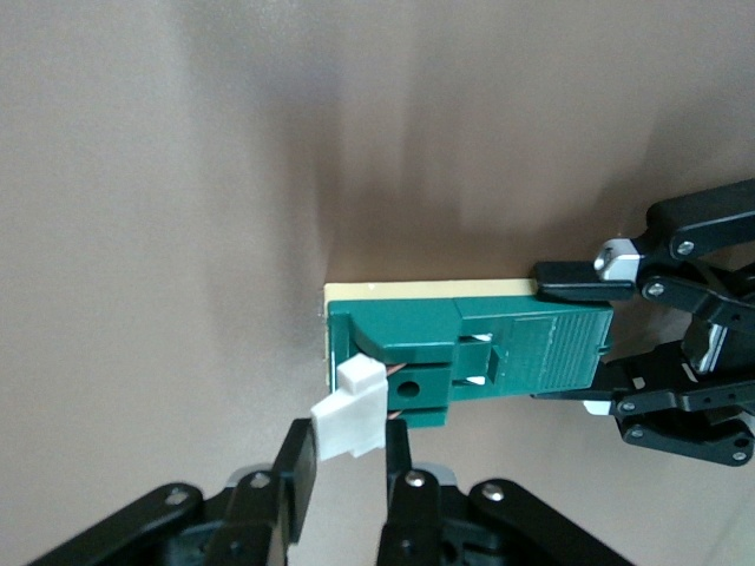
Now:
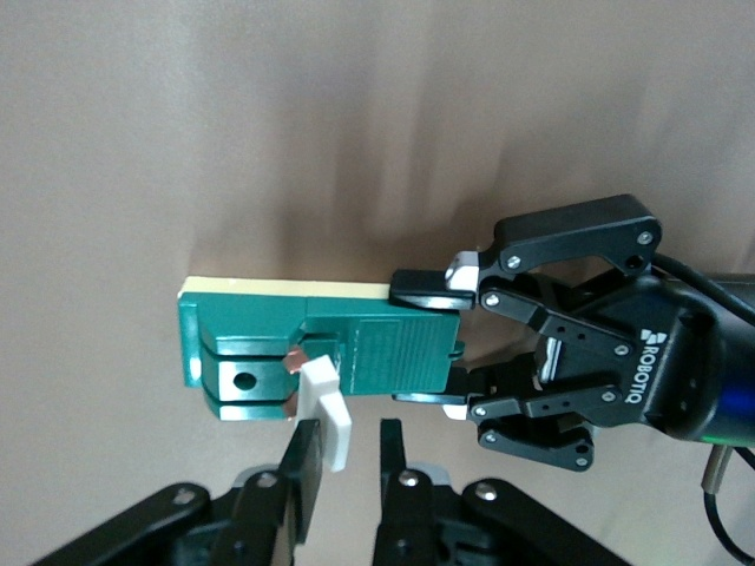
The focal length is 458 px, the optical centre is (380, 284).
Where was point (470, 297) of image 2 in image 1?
[626, 287]
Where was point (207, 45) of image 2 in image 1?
[354, 42]
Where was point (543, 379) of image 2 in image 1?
[700, 369]
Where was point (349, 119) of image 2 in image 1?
[495, 109]
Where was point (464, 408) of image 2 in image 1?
[607, 403]
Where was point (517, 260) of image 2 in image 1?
[690, 245]
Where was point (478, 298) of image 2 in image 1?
[637, 288]
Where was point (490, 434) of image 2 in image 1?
[636, 429]
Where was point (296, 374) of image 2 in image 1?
[454, 379]
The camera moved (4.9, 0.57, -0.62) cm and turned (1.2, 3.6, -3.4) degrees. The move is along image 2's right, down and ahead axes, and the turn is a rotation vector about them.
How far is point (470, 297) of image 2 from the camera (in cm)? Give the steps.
In image 1: (626, 287)
Lens distortion: small
Corrected for the turn = (626, 287) rotated by (-1.2, -3.6, 3.4) degrees = (589, 310)
Shift in x = 589 - 470 = 119 px
Pixels from centre = 589 - 380 = 209 px
Depth = (focal length × move right - pixels from centre × move ahead) / shift = (458 × 4.9 - 209 × (-0.62)) / 119 = (2244.2 - (-129.58)) / 119 = 2373.78 / 119 = 19.9 cm
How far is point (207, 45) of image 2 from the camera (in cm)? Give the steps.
In image 1: (354, 42)
Lens distortion: small
Corrected for the turn = (354, 42) rotated by (-1.2, -3.6, 3.4) degrees = (340, 51)
Shift in x = 340 - 207 = 133 px
Pixels from centre = 340 - 380 = -40 px
Depth = (focal length × move right - pixels from centre × move ahead) / shift = (458 × 4.9 - (-40) × (-0.62)) / 133 = (2244.2 - 24.8) / 133 = 2219.4 / 133 = 16.7 cm
